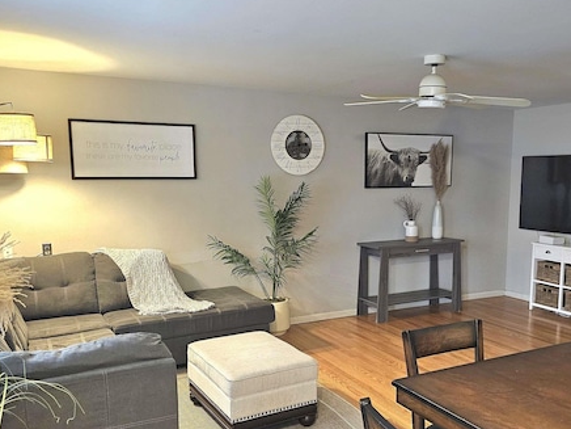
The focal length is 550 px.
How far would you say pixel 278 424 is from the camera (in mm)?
3175

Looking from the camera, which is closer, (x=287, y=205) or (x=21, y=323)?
(x=21, y=323)

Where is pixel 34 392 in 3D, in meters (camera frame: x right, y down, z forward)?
(-0.90, 0.65, 2.03)

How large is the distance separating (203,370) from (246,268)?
6.67ft

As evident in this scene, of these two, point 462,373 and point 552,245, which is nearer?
point 462,373

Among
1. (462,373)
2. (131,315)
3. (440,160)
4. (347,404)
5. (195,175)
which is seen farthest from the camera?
(440,160)

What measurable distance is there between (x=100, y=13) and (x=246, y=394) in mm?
2112

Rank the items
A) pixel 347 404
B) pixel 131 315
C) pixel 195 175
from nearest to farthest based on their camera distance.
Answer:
1. pixel 347 404
2. pixel 131 315
3. pixel 195 175

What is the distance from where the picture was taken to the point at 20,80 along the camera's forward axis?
4.53 meters

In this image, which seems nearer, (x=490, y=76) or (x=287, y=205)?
(x=490, y=76)

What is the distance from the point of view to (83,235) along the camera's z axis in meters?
4.79

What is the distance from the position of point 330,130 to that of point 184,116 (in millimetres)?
1497

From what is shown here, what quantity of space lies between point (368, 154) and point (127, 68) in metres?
2.60

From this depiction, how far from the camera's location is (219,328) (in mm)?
4371

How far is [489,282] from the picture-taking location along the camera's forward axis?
22.0 ft

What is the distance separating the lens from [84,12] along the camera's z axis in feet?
9.54

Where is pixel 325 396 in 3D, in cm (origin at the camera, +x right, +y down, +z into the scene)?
(27, 124, 365)

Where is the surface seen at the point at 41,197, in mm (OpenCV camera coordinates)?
(-1956, -128, 4629)

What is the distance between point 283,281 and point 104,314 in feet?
6.07

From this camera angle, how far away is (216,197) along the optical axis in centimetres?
524

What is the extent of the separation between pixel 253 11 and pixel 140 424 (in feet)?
6.43

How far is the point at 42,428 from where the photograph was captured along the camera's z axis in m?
2.06

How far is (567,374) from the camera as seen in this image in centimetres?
189
